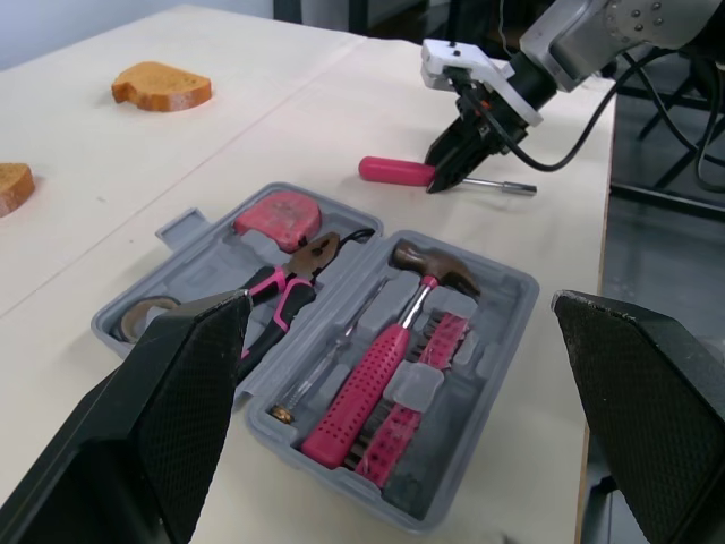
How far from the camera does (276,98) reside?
22.22 inches

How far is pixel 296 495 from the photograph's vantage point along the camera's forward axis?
231mm

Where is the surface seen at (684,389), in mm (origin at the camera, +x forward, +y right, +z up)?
(62, 45, -17)

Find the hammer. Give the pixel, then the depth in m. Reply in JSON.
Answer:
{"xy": [391, 340], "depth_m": 0.284}

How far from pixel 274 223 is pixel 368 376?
157mm

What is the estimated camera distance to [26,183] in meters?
0.399

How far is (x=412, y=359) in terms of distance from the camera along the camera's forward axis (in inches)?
11.17

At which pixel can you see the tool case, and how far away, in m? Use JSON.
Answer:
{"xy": [512, 329], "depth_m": 0.297}

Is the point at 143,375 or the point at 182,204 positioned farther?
the point at 182,204

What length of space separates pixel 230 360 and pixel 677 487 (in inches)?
2.99

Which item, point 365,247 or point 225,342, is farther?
point 365,247

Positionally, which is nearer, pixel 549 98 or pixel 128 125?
pixel 549 98

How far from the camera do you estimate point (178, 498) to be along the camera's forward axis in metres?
0.066

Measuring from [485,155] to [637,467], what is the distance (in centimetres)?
36.4

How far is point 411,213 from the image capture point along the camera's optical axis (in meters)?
0.405

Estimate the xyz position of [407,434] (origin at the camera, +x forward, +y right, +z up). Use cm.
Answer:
(24.2, 2.4, -8.9)

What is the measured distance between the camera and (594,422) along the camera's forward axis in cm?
8.6

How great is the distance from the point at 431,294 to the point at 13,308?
29.6cm

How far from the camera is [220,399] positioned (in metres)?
0.081
